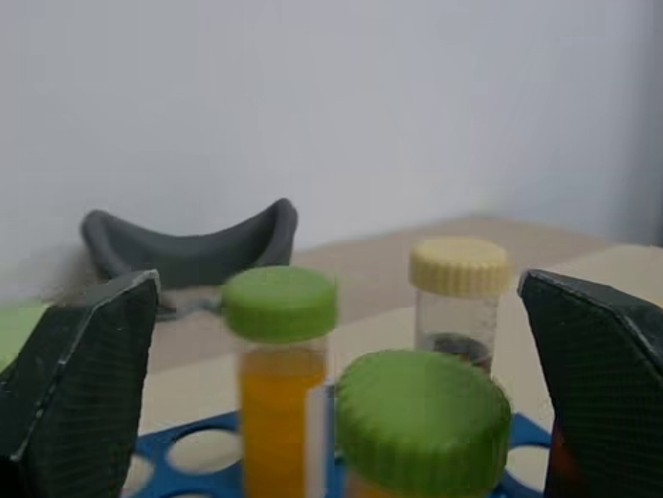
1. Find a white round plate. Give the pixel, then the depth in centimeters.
I don't see any white round plate in this image.
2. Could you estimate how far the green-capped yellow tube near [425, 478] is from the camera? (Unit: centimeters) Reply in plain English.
Roughly 9.8 centimeters.
